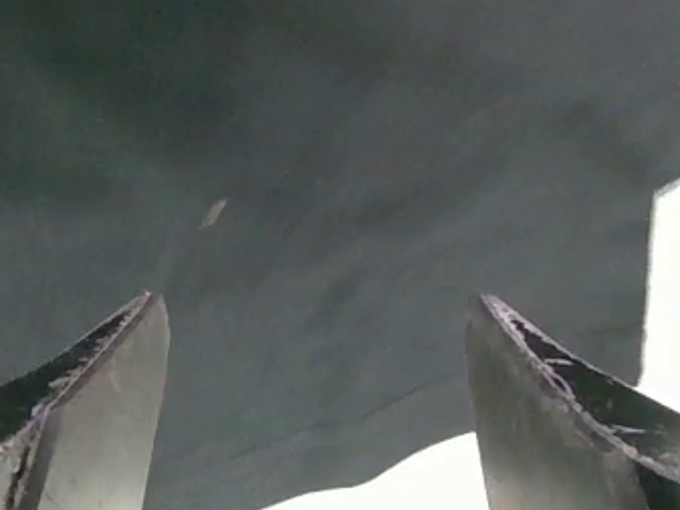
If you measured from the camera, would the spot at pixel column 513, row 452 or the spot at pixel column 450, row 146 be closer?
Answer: The spot at pixel column 513, row 452 is the nearer one.
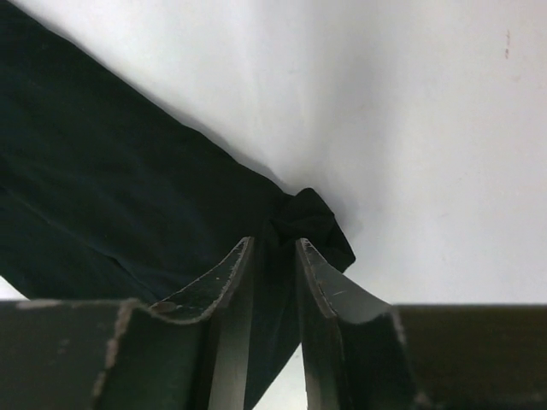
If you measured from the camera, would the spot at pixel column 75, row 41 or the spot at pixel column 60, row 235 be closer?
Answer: The spot at pixel column 75, row 41 is the nearer one.
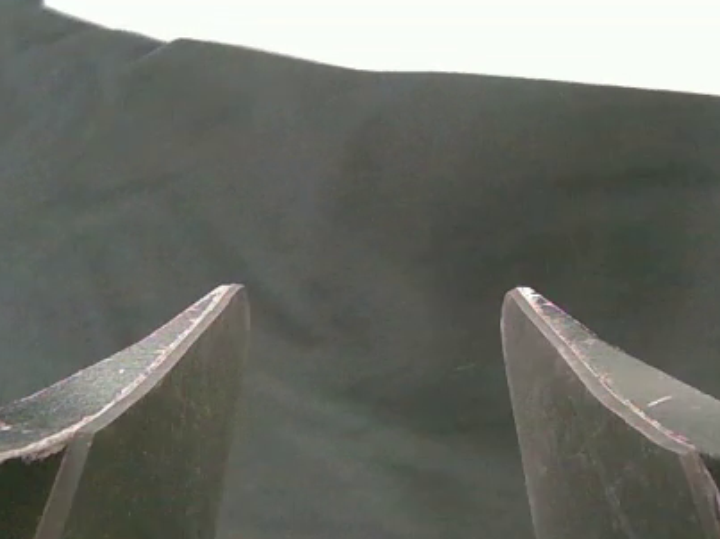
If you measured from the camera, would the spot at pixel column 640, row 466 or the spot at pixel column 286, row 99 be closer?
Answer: The spot at pixel column 640, row 466 is the nearer one.
